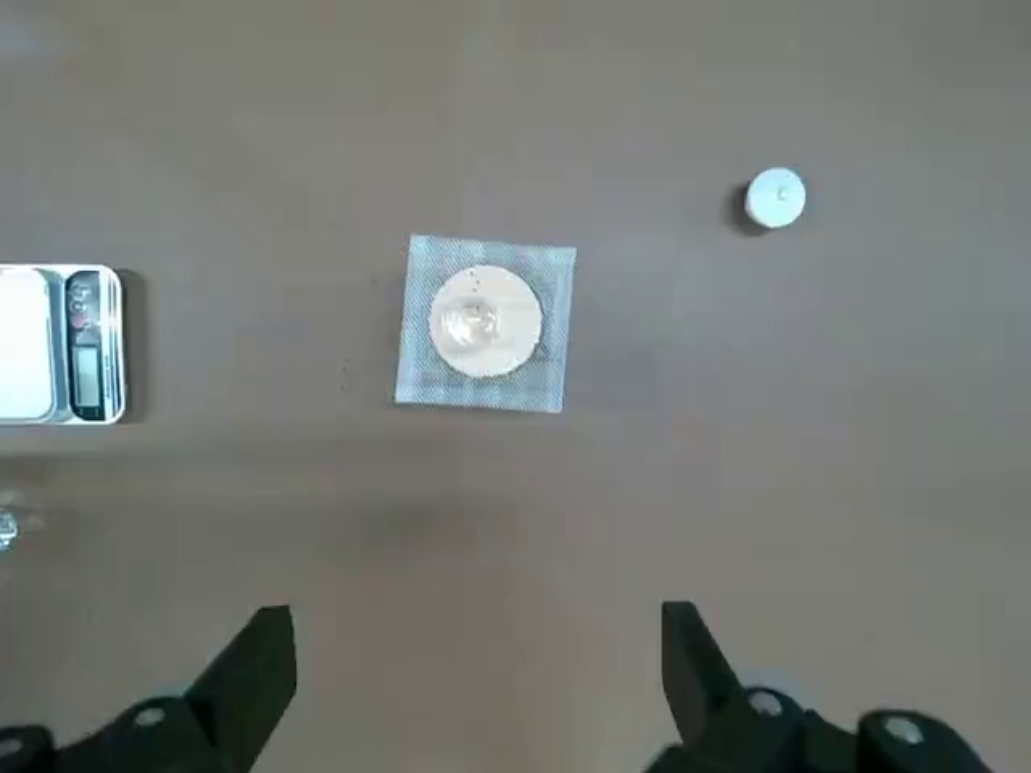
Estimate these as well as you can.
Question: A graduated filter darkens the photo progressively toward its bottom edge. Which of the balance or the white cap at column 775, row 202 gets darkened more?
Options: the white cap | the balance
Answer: the balance

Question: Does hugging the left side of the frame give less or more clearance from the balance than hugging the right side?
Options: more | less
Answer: less

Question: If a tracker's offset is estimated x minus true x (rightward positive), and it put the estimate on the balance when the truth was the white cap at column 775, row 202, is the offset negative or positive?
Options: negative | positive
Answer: negative

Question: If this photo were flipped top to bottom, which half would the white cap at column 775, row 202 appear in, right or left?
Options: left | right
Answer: right

